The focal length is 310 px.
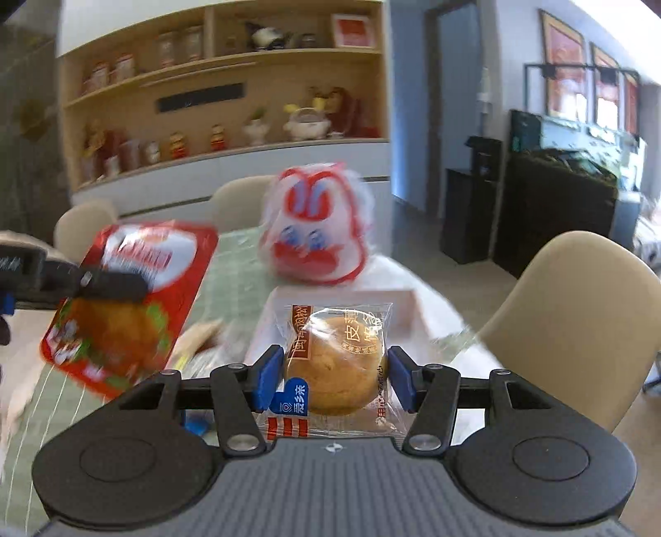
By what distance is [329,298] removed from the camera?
419mm

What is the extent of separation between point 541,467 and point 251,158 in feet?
4.738

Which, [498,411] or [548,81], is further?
[548,81]

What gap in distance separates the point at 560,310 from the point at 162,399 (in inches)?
27.02

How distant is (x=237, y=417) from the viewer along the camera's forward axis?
65 mm

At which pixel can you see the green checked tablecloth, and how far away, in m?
[231,272], 0.606 m

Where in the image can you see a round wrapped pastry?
[336,366]

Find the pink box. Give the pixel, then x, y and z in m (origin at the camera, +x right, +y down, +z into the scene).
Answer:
(396, 307), at (0.086, 0.038, 0.424)

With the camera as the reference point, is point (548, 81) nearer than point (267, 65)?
No

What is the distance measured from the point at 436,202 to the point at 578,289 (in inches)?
106.64

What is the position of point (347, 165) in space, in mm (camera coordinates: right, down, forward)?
(64, -550, 1413)

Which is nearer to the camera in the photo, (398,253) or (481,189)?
(481,189)

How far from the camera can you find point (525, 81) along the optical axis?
163.3 cm

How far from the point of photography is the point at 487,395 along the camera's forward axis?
0.262 feet

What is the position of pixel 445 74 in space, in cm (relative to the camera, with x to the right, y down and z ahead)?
(108.5, -201.9, 238.5)

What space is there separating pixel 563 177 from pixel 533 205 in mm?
348

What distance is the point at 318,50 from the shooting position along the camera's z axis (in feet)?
3.720

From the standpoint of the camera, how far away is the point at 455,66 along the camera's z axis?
2.205 meters

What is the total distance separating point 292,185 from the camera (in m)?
0.497

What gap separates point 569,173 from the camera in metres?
1.361
